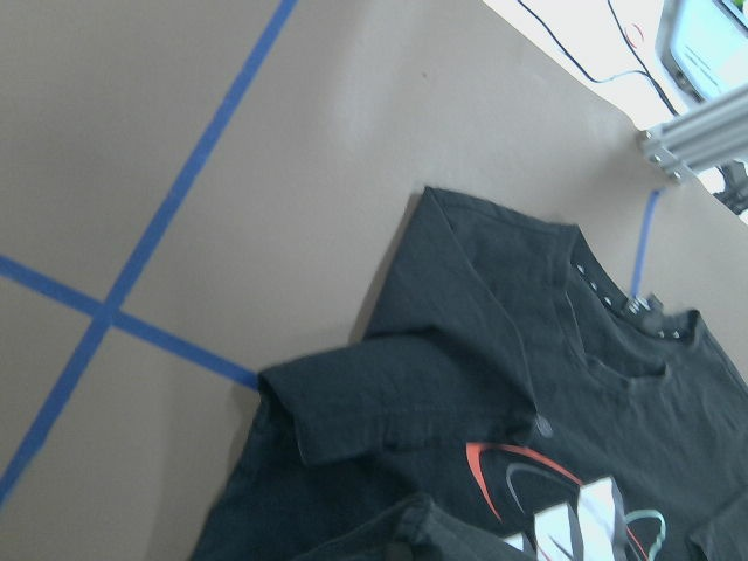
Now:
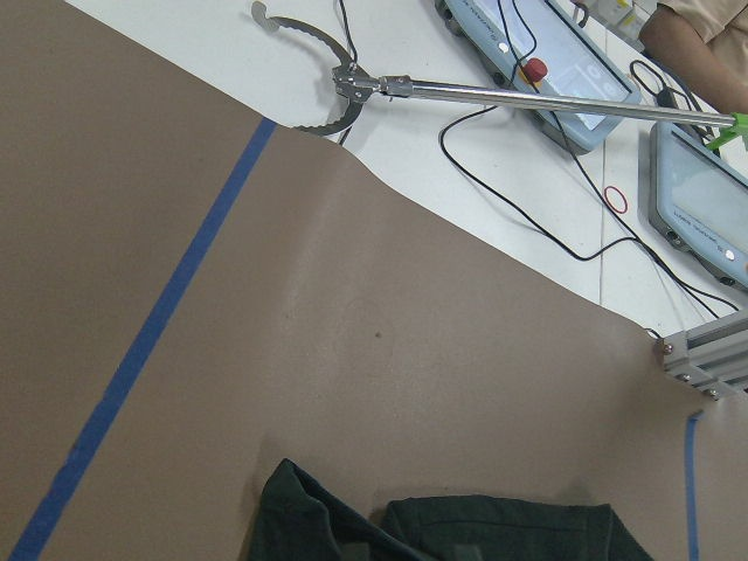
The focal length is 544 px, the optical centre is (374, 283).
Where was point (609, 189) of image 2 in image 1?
[630, 26]
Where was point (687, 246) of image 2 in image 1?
[690, 85]
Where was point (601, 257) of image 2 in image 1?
[612, 83]
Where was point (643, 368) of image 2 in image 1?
[624, 148]
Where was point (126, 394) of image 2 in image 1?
[254, 75]
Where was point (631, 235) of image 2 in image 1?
[642, 69]
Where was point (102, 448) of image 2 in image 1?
[240, 104]
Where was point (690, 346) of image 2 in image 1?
[664, 133]
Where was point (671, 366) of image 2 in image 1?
[647, 149]
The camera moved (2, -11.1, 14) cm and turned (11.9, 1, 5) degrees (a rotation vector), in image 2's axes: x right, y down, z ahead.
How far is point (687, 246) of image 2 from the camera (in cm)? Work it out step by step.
In image 1: (690, 85)
Lens distortion: small
With the camera's turn undone = (690, 85) rotated by (-11.9, -1, -5) degrees = (648, 183)
Disparity in y = 183 - 246 = -63 px
Pixels from centre = 183 - 283 = -100 px
Depth = (focal length × move down - pixels from centre × move ahead) / disparity = (544 × (-11.1) - (-100) × 14) / (-63) = (-6038.4 - (-1400)) / (-63) = -4638.4 / (-63) = 73.6 cm
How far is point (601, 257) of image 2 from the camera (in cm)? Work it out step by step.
In image 1: (612, 83)
Lens distortion: small
With the camera's turn undone = (612, 83) rotated by (-11.9, -1, -5) degrees = (576, 187)
Disparity in y = 187 - 257 = -70 px
Pixels from centre = 187 - 283 = -96 px
Depth = (focal length × move down - pixels from centre × move ahead) / disparity = (544 × (-11.1) - (-96) × 14) / (-70) = (-6038.4 - (-1344)) / (-70) = -4694.4 / (-70) = 67.1 cm
